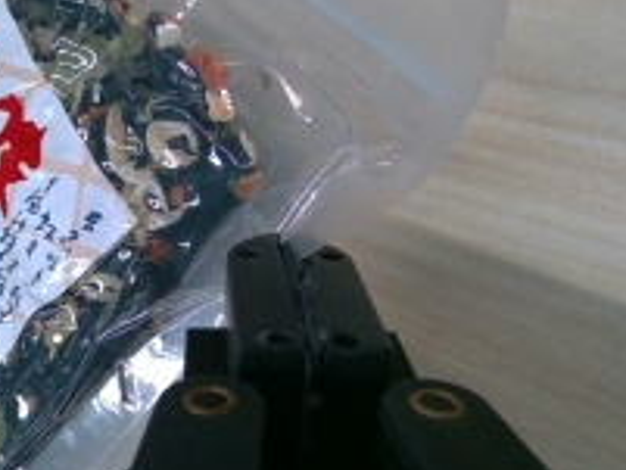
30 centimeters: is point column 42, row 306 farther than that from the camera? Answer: no
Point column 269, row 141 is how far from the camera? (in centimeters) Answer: about 12.2 centimeters
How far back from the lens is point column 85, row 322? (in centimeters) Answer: about 12.3 centimeters
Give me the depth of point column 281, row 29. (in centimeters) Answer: about 13.7 centimeters
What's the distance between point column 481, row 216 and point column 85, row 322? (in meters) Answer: about 0.073 meters
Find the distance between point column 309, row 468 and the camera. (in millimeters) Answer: about 79 millimeters
